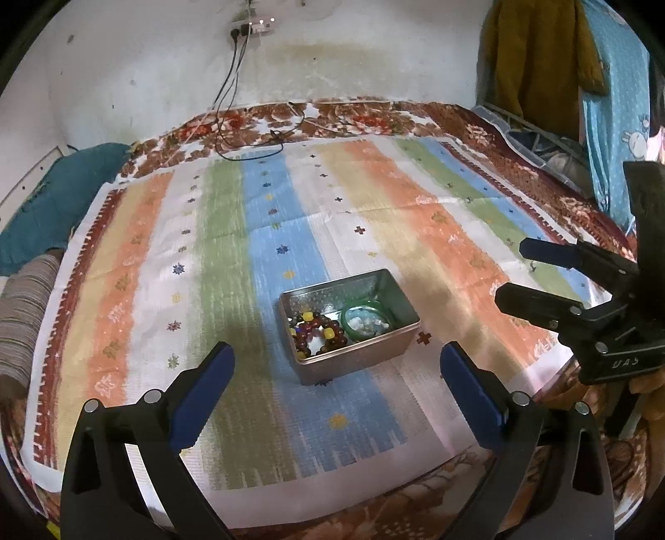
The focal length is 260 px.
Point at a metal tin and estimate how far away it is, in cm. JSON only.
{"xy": [328, 297], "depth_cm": 32.1}
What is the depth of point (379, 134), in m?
0.819
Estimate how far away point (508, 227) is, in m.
0.509
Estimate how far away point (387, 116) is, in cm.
88.5
